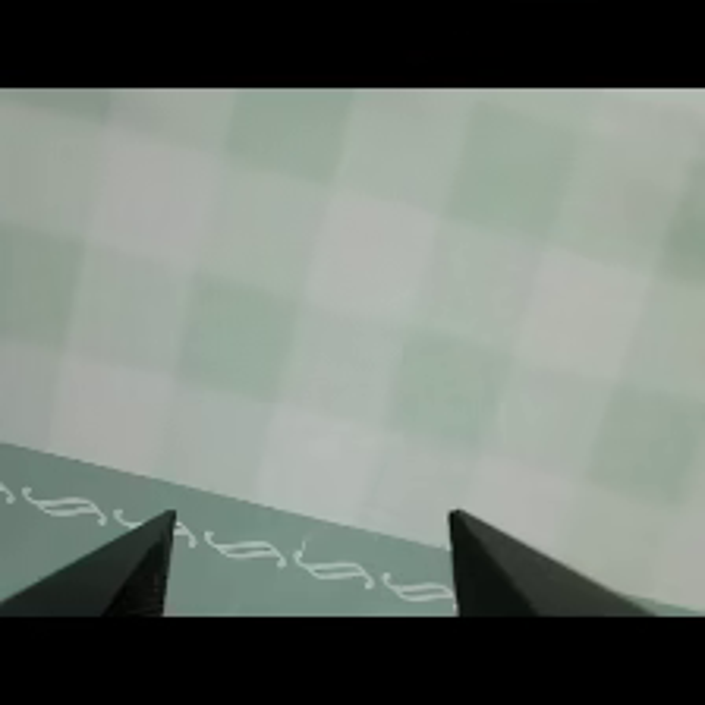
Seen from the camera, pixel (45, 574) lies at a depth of 28 centimeters.
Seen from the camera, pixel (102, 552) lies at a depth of 16 centimeters.
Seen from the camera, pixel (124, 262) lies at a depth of 26 centimeters.
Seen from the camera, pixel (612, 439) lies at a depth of 27 centimeters.
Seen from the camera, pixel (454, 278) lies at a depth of 26 centimeters.
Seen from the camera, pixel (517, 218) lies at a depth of 26 centimeters.
